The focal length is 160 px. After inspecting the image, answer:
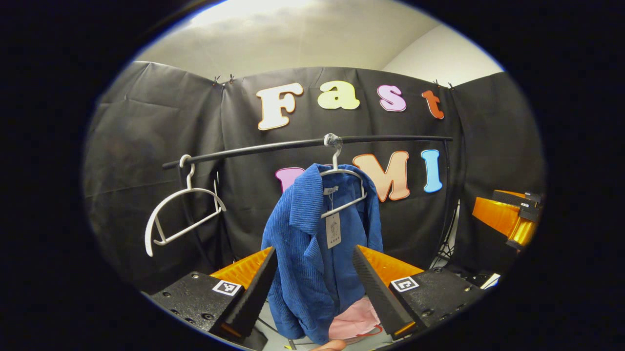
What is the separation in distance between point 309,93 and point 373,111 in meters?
0.379

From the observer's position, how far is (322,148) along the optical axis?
0.739 metres

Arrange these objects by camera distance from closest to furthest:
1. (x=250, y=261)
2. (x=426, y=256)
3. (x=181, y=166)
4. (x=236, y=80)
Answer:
(x=250, y=261), (x=181, y=166), (x=426, y=256), (x=236, y=80)

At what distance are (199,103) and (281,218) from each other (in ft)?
3.075

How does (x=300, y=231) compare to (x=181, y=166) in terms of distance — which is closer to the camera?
(x=300, y=231)

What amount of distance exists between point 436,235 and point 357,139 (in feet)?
2.564

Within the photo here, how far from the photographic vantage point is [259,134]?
778 millimetres

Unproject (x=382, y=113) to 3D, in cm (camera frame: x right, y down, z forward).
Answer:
(38.4, -40.7, 73.7)

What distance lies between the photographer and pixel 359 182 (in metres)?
0.412

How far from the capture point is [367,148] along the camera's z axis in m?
0.720

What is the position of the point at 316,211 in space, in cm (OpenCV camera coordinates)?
(0.6, 5.6, 22.7)

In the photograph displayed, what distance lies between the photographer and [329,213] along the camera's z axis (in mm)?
304

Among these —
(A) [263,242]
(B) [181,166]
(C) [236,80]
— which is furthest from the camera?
(C) [236,80]

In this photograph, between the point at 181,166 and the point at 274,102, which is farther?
the point at 274,102

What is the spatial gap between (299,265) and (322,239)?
0.327ft

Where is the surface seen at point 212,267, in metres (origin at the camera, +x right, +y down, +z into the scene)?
(-0.280, 0.283, 0.297)

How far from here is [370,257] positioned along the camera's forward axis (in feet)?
0.366

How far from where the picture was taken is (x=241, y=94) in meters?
0.809

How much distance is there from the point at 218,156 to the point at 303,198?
0.729 ft

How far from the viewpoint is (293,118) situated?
2.536 feet

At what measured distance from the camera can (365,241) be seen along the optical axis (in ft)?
1.257

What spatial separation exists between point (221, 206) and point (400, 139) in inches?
23.22

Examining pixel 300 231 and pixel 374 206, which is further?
pixel 374 206
